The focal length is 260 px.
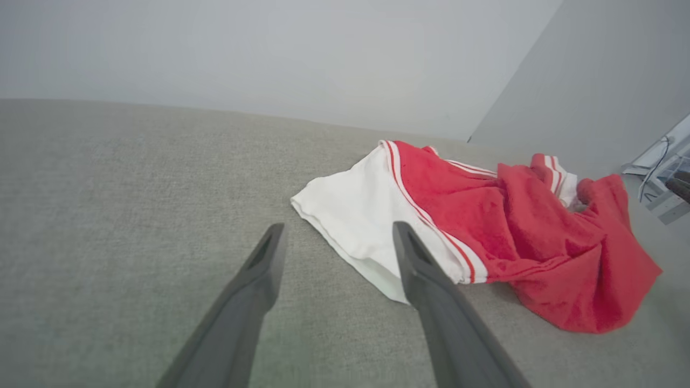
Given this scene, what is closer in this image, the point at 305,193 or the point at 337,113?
the point at 305,193

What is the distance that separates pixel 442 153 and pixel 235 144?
10.48 inches

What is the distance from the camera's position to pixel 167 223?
0.183 meters

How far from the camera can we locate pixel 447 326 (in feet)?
0.213

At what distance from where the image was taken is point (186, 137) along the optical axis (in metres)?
0.255

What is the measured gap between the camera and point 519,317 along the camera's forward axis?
20.7 cm

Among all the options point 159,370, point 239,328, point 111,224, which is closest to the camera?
point 239,328

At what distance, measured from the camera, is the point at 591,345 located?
0.210 meters

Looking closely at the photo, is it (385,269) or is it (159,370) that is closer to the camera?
(159,370)

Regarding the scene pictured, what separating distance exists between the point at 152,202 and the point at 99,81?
378mm

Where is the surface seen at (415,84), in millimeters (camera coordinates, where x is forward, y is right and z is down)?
(554, 147, -255)

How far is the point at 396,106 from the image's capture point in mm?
580

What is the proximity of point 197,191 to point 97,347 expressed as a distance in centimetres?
11.8

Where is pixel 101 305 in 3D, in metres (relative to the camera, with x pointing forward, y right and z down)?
(0.140, -0.136, 0.055)

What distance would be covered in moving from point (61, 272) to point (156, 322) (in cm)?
6.6

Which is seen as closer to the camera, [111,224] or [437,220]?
[111,224]

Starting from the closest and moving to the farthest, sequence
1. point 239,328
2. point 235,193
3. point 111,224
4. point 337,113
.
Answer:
point 239,328, point 111,224, point 235,193, point 337,113

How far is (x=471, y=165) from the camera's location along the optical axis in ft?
1.191

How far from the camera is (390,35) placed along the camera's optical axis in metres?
0.474

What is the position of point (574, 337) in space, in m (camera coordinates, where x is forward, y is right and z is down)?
(0.211, 0.190, 0.109)

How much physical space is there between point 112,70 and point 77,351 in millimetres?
455

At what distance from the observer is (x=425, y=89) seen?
56.7 centimetres

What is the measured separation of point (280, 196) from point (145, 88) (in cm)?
38.9
